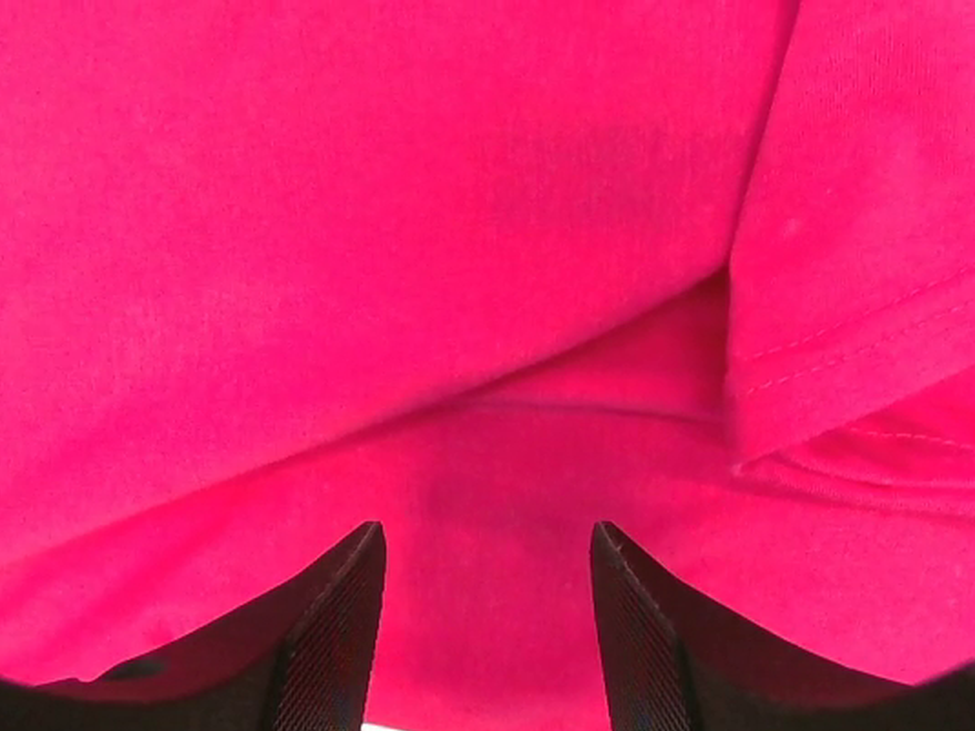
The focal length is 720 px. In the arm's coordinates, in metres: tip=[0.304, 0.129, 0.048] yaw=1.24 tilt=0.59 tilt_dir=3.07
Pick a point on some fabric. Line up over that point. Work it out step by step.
Fabric: at (485, 277)
Going straight down, the gripper lands at: (510, 483)
Error right in the picture ≈ -0.005 m
Error up in the picture ≈ 0.050 m
Picture right, in the arm's axes = (cos(yaw), sin(yaw)) = (cos(1.24), sin(1.24)) = (0.325, 0.946)
Picture up, in the arm's axes = (-sin(yaw), cos(yaw)) = (-0.946, 0.325)
Move = error right * picture right + error up * picture up = -0.005 * (0.325, 0.946) + 0.050 * (-0.946, 0.325) = (-0.049, 0.012) m
Target = tip + move = (0.304, 0.129) + (-0.049, 0.012) = (0.255, 0.141) m
Length of the move = sqrt((-0.049)^2 + 0.012^2) = 0.050 m
Already lined up (within 0.02 m)? 0.050 >= 0.02, so no
